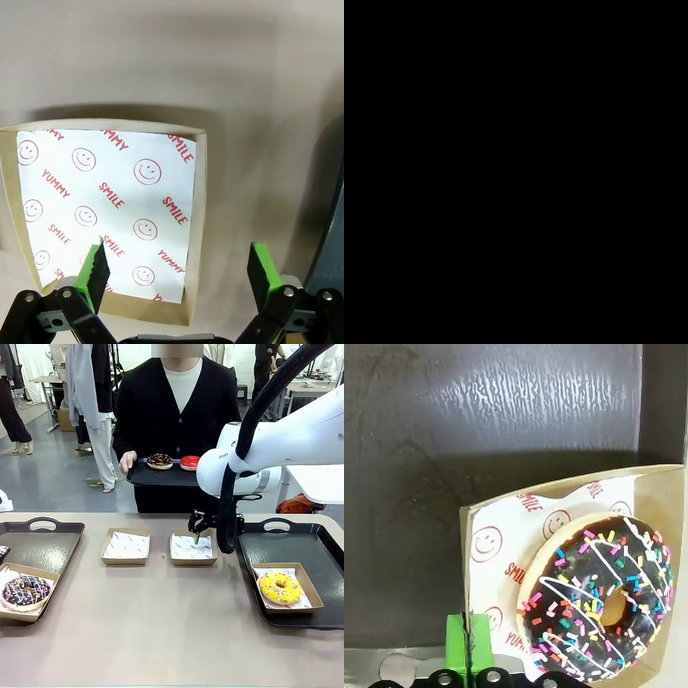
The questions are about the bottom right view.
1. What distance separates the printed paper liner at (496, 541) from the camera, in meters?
~0.154 m
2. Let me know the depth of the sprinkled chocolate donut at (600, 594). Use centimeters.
~17.3 cm
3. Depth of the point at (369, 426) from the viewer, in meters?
~0.174 m
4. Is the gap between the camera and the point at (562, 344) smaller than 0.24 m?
yes
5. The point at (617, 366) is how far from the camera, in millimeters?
~188 mm
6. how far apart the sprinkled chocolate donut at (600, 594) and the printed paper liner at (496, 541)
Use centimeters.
~6.0 cm
